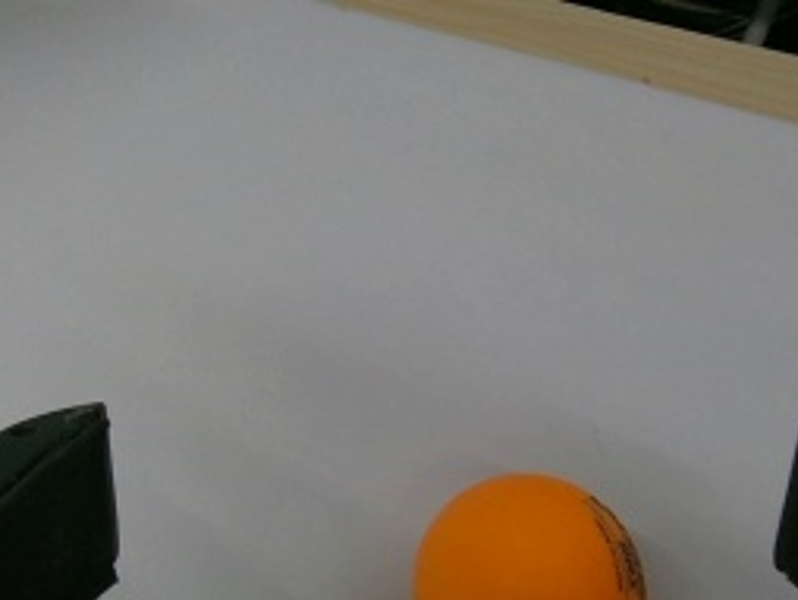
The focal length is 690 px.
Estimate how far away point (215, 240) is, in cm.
20.5
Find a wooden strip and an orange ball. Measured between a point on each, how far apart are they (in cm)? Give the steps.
Wooden strip: at (717, 73), depth ≈ 25.3 cm
Orange ball: at (529, 595), depth ≈ 10.9 cm
Offset across the image ≈ 18.0 cm
Depth offset = 25.3 − 10.9 = 14.4 cm
Straight-line distance = √(offset across the image² + depth offset²) = √(18.0² + 14.4²) = 23.1 cm
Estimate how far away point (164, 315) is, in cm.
18.8
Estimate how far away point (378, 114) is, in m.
0.240
